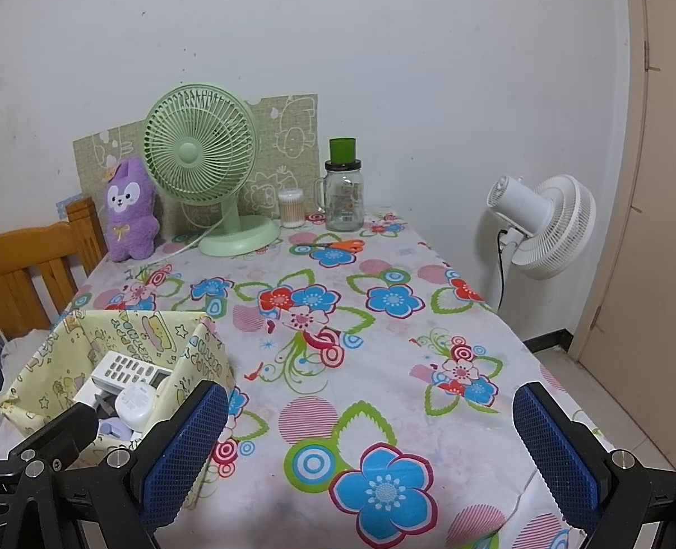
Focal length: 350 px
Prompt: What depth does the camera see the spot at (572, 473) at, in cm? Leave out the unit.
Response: 6.0

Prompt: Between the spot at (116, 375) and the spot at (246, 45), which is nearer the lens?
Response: spot at (116, 375)

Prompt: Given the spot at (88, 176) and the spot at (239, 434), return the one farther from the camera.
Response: spot at (88, 176)

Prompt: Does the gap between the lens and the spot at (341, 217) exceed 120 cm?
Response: no

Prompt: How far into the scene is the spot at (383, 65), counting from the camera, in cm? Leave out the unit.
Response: 67.5

